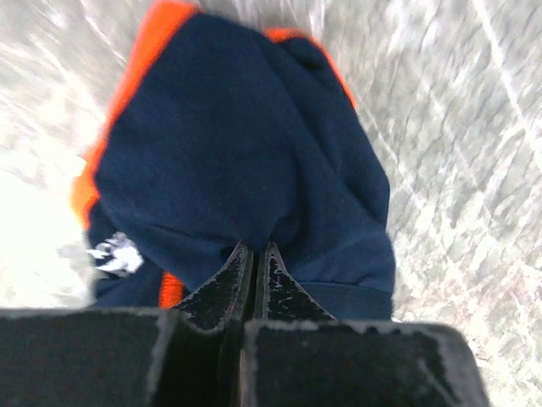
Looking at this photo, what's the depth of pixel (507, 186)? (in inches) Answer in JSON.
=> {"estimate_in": 8.7}
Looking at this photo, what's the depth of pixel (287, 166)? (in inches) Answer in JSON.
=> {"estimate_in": 6.0}
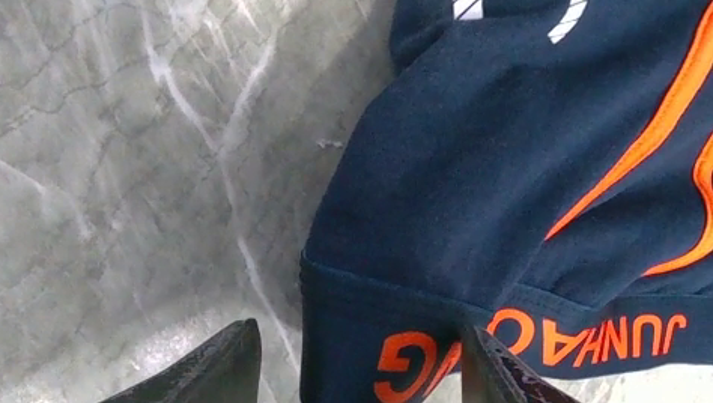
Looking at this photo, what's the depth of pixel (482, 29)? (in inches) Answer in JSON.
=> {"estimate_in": 6.2}
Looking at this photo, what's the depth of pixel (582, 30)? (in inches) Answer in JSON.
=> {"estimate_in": 6.6}
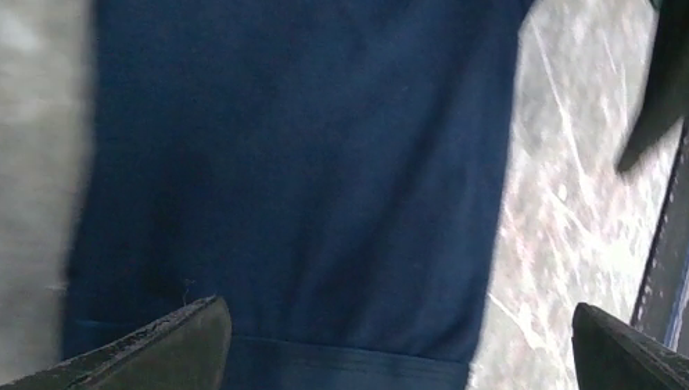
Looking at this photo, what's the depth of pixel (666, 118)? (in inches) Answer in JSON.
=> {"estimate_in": 7.6}
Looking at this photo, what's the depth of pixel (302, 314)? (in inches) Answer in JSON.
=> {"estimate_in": 8.1}
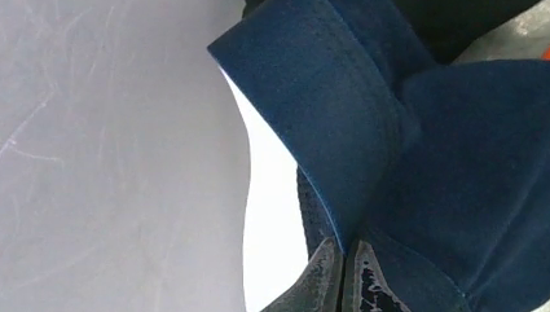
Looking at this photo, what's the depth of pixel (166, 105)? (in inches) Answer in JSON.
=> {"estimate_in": 12.6}
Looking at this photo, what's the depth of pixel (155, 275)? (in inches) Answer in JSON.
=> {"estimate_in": 12.5}
